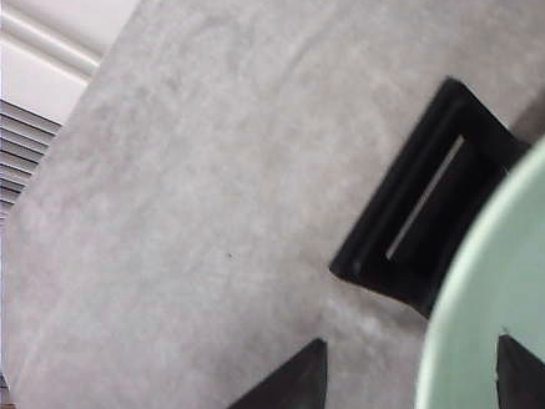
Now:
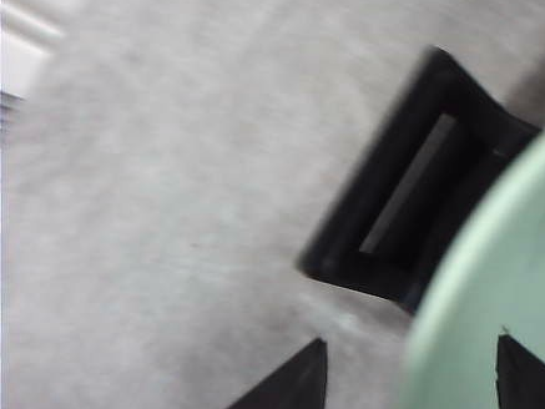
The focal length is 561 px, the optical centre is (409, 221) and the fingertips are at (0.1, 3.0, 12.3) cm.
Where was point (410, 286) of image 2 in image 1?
[428, 292]
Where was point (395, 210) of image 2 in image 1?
[417, 222]
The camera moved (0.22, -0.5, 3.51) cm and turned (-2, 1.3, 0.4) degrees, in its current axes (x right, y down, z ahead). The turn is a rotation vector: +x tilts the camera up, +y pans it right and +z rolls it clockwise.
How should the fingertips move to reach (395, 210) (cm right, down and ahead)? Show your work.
Match in image 1: (417, 222)
Lens distortion: small
Without the rotation = (417, 222) rotated by (2, -1.3, -0.4) degrees = (404, 202)
Disparity in x = 404 − 395 = 9 px, too small to triangulate
Estimated depth ≈ 26.1 cm
Right of the camera = (x − centre x) × depth ÷ focal length = (395 − 409) × 26.1 ÷ 561 = -0.7 cm
Down from the camera = (y − centre y) × depth ÷ focal length = (210 − 221) × 26.1 ÷ 561 = -0.5 cm
From the fingertips = (right, down, depth) − fingertips = (-0.7, -0.5, 26.1) − (0.1, 3.0, 12.3) = (-0.8, -3.5, 13.8) cm
Between the fingers? no
